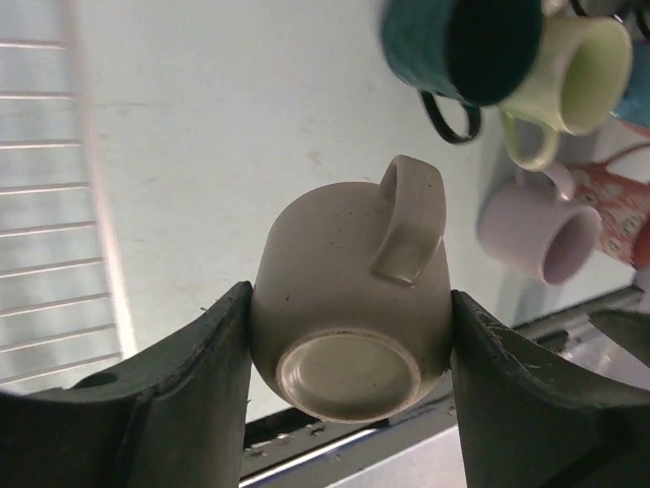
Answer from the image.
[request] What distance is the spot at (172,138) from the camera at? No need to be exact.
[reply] 30 centimeters
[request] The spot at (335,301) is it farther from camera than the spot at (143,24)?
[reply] No
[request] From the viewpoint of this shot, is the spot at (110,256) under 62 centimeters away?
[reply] Yes
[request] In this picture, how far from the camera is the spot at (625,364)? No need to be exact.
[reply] 79 centimeters
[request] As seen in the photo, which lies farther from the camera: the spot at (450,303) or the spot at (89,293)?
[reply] The spot at (89,293)
